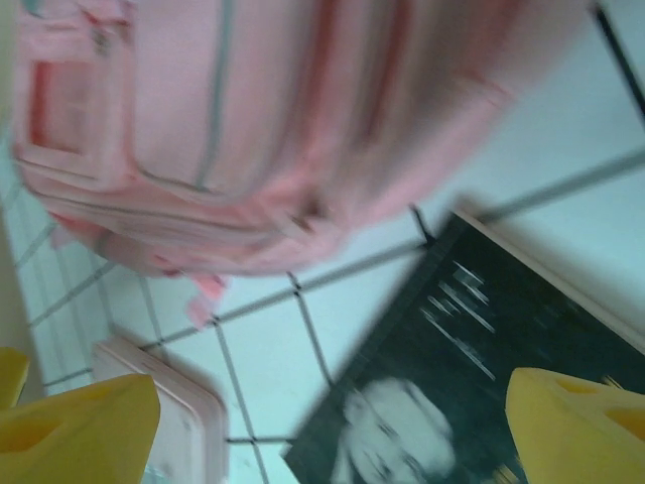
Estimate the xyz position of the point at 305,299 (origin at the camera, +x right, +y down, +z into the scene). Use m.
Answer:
(-0.011, 0.035, 0.263)

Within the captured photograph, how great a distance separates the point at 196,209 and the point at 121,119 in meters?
0.096

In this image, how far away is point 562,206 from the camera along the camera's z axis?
0.547 feet

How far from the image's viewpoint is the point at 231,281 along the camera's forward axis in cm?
30.9

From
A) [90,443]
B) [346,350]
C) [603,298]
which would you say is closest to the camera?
[90,443]

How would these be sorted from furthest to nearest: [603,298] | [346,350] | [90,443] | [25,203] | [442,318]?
[25,203] > [346,350] > [442,318] > [603,298] > [90,443]

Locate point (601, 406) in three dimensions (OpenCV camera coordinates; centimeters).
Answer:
(5.0, 2.9, 7.0)

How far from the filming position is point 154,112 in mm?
239

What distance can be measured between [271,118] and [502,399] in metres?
0.161

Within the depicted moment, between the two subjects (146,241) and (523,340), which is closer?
(523,340)

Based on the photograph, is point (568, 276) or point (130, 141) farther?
point (130, 141)

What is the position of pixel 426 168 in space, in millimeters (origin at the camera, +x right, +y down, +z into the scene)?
(46, -34, 176)

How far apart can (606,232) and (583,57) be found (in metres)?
0.070

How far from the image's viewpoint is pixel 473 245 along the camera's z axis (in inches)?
7.08

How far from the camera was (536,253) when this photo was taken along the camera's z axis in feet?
0.575

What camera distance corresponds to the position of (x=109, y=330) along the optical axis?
18.22 inches

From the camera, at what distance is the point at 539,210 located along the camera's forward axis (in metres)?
0.172

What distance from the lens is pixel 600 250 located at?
16.1cm

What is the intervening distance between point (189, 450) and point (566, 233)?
1.035ft

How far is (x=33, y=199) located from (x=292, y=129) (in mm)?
567

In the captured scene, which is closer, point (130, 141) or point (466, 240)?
point (466, 240)

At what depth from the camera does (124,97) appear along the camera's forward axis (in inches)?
10.14
